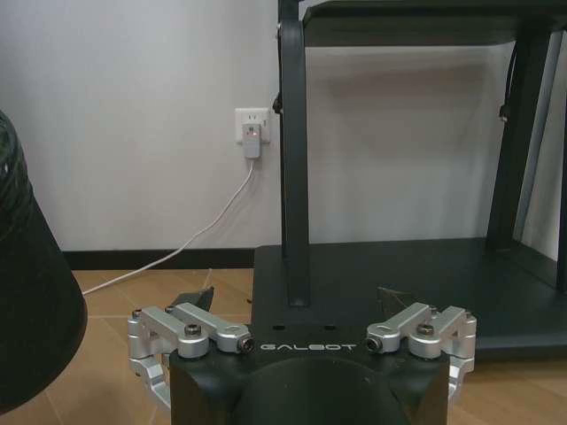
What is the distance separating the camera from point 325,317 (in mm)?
603

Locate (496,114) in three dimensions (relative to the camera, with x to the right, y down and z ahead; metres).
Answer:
(0.546, -0.254, 0.868)

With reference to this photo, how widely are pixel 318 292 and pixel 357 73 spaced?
0.531m

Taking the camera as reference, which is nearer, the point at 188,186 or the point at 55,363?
the point at 55,363

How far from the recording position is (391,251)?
2.820ft

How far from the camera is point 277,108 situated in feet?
2.323

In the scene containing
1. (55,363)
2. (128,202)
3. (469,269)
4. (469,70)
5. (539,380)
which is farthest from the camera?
(128,202)

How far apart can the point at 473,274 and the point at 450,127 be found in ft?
1.234

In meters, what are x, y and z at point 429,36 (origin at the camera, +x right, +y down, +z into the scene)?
(0.295, -0.354, 0.681)

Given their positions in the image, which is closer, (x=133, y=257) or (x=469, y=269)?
(x=469, y=269)

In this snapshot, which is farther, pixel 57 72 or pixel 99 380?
pixel 57 72

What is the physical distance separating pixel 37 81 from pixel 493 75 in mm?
1112

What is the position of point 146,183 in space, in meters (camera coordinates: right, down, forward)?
(-0.354, -0.083, 0.916)

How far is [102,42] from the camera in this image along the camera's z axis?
2.667ft

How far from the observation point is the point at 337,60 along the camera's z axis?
82.6 centimetres

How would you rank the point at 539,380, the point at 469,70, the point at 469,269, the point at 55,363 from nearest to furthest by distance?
the point at 55,363, the point at 539,380, the point at 469,269, the point at 469,70

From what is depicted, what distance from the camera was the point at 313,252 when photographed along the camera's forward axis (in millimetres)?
861

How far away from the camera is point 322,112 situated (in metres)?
0.861

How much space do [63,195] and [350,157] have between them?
77.2 centimetres

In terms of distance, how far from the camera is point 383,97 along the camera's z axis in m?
0.852

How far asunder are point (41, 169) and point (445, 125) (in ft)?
3.453

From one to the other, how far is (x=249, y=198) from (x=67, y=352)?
59.9 centimetres

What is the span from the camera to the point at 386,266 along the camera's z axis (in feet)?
2.563
